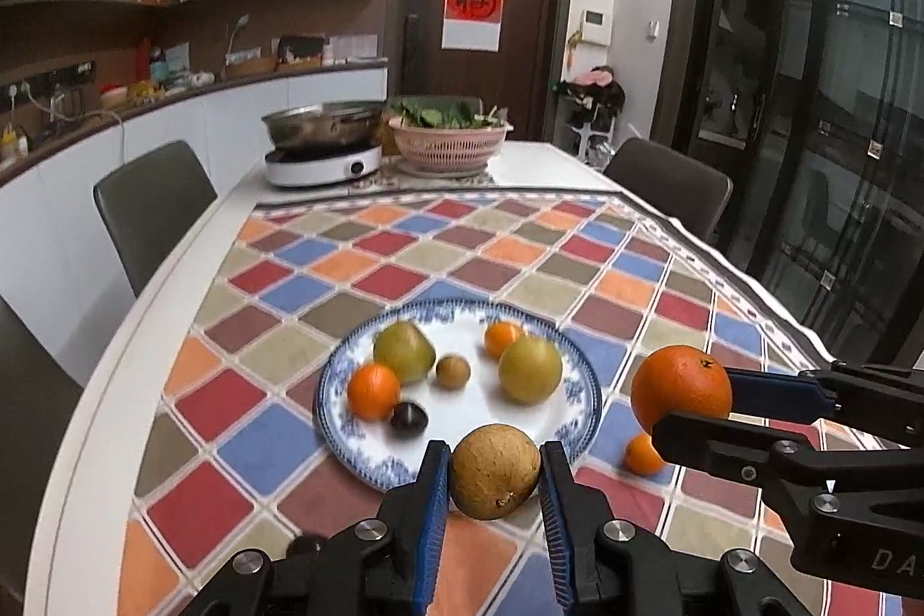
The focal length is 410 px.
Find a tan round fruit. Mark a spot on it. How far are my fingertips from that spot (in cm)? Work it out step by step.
Where the fingertips would meet: pixel (493, 456), depth ≈ 13.1 cm
Tan round fruit: pixel (496, 468), depth ≈ 10.4 cm
Forward = object depth - fingertip depth = 10.4 - 13.1 = -2.7 cm
Right of the fingertips ≈ 0.1 cm
Down from the fingertips ≈ -0.4 cm
Straight-line distance = √(forward² + right² + down²) = √((-2.7)² + 0.1² + (-0.4)²) = 2.7 cm
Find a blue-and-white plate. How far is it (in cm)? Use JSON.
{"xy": [359, 439], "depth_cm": 26.8}
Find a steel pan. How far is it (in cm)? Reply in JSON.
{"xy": [325, 128], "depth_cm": 63.1}
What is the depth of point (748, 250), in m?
1.456
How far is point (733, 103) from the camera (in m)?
2.060
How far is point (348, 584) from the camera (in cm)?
6.2
